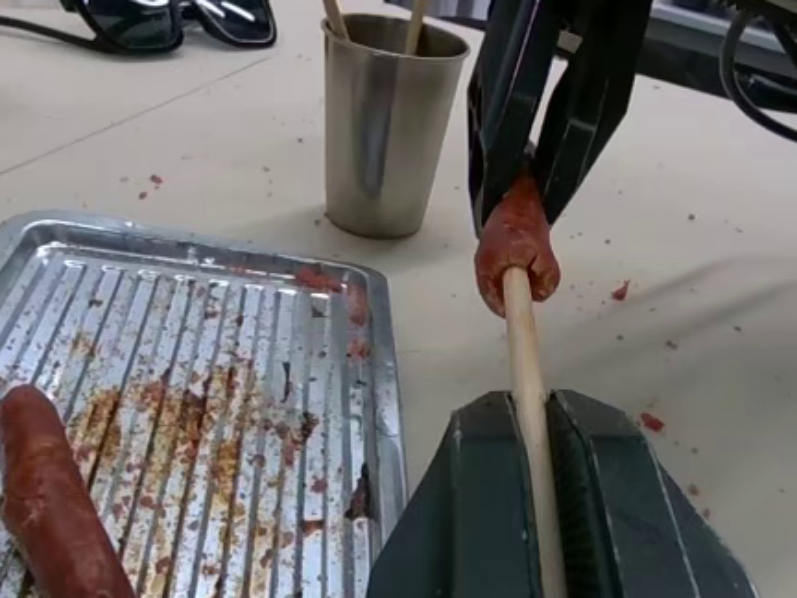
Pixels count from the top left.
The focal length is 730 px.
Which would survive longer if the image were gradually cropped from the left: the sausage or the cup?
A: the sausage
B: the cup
B
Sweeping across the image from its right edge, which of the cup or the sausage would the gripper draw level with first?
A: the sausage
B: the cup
B
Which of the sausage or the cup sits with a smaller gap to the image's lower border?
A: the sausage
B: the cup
A
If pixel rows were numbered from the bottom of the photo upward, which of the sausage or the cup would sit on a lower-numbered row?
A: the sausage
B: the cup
A
